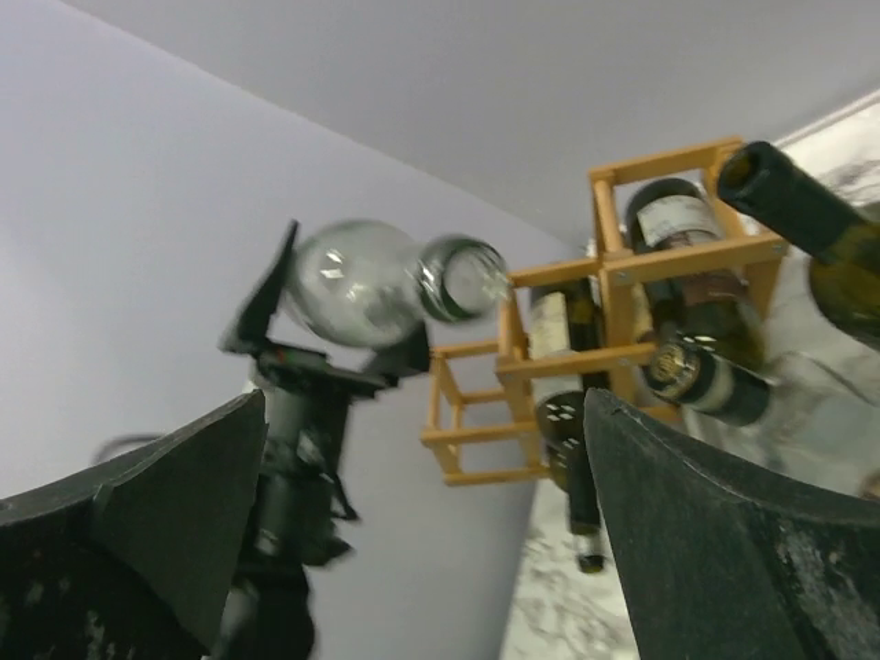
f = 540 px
Which way should the camera pan to bring the wine rack near (756, 255) to the middle of the frame: right or left?
right
Sliding the wine rack near (756, 255) straight sideways out of the frame, which way is the shorter trip, left or right?
right
To make the centring error on the wine bottle near (762, 184) worse, should the camera be rotated left or right?
left
